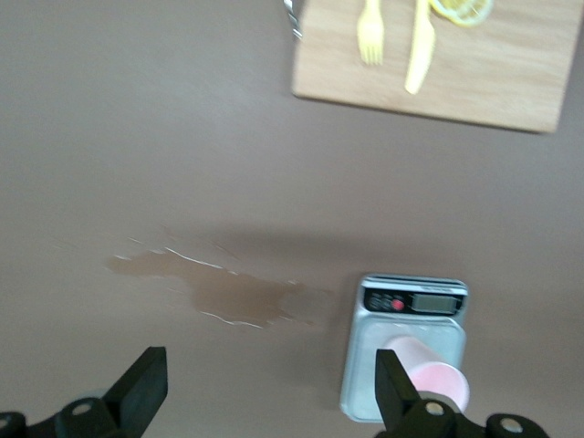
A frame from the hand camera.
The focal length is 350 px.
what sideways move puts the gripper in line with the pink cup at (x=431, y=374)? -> About 15.0 cm to the right.
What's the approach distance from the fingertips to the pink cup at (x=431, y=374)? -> Close to 18.7 cm.
